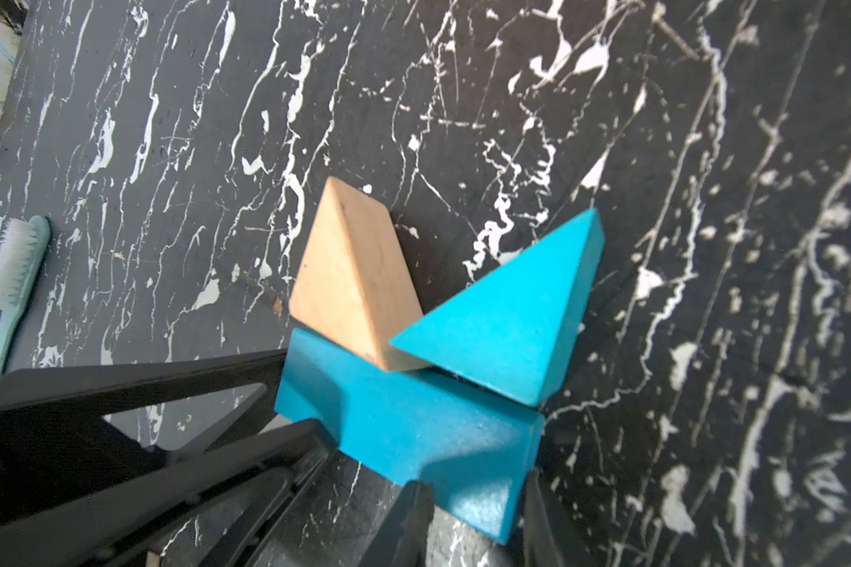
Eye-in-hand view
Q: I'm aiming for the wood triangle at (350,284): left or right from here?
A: left
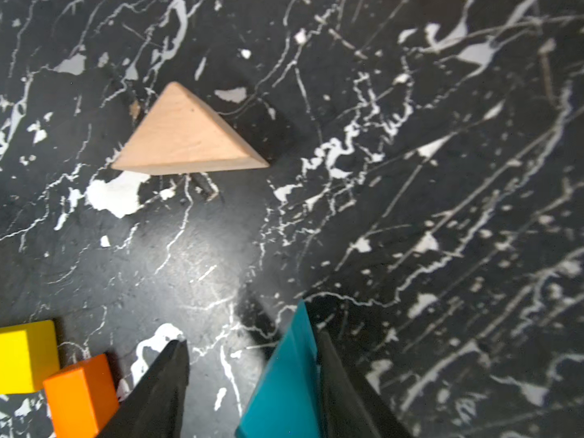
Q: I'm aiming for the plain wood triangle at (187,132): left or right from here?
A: left
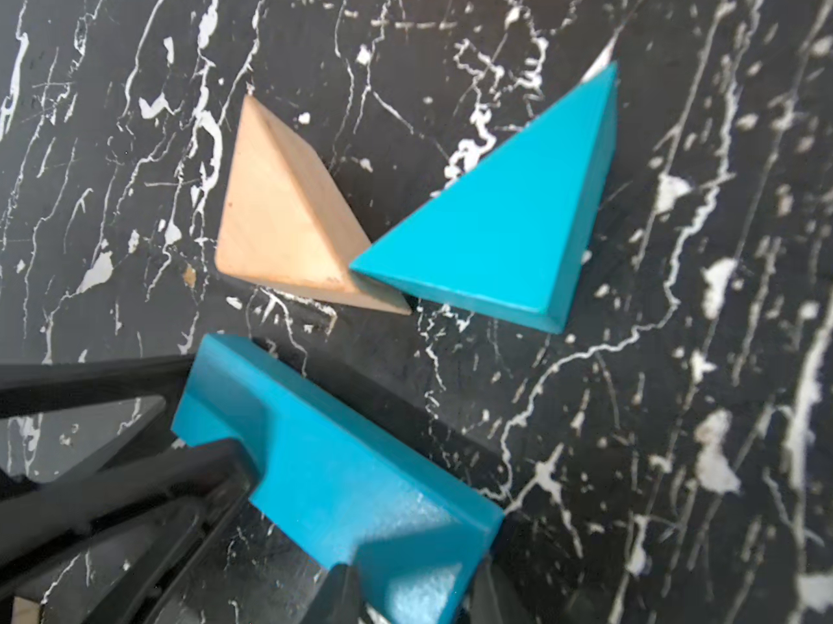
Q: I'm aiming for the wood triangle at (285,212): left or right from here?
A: left
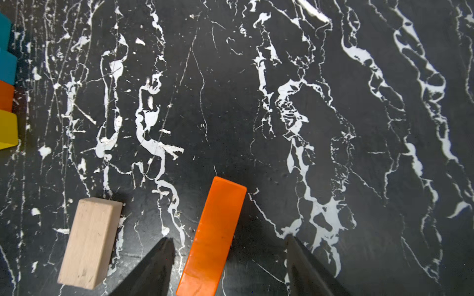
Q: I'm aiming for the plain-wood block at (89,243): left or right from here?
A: left
